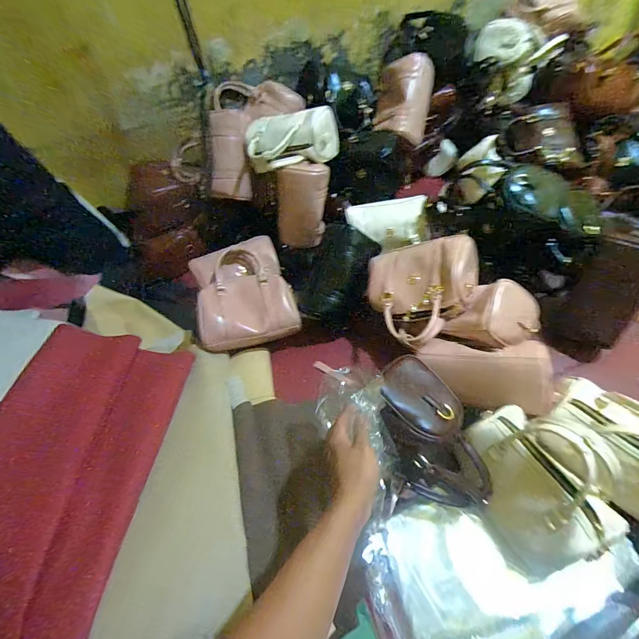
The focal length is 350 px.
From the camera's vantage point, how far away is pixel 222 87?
104.1 cm

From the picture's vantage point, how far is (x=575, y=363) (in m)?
0.811

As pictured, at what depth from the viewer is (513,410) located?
587mm

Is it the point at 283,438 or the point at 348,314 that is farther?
the point at 348,314

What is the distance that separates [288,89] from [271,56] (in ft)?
0.466

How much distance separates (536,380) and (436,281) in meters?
0.249

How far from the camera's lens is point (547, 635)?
505 mm

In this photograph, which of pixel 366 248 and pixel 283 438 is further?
pixel 366 248

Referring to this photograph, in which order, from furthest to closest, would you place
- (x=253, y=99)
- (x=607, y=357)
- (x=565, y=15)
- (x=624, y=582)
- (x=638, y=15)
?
(x=638, y=15) > (x=565, y=15) > (x=253, y=99) > (x=607, y=357) > (x=624, y=582)

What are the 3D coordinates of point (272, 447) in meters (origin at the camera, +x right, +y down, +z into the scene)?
(-0.086, 0.232, 0.635)

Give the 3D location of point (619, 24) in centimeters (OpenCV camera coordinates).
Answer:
(133.2, -130.9, 155.6)

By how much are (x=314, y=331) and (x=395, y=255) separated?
26.0 centimetres

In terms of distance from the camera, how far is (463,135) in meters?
1.269

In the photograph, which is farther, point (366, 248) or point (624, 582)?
point (366, 248)

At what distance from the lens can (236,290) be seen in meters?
0.823

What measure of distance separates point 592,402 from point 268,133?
35.82 inches

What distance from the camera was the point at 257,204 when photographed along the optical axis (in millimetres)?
1032

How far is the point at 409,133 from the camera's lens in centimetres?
107.5

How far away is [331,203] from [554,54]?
3.082 feet

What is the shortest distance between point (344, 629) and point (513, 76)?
1.626 metres

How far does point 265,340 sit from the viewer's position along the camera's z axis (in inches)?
32.02

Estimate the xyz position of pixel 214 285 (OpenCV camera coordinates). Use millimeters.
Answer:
(-243, -78, 812)

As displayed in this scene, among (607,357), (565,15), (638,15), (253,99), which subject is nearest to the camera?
(607,357)
